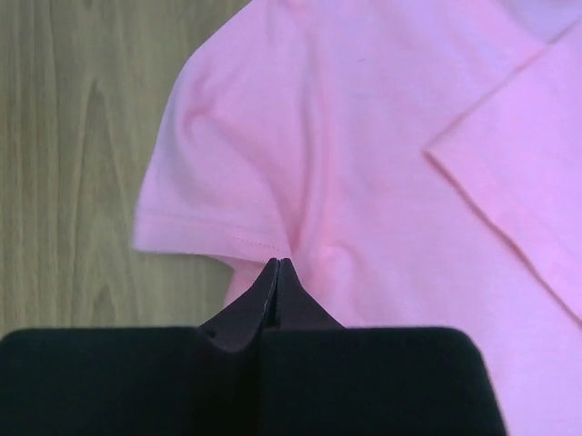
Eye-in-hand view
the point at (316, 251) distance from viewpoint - 8 inches
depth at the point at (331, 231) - 8 inches
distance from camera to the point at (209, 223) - 8 inches
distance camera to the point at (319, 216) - 8 inches
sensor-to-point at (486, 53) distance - 8 inches
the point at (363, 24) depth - 8 inches
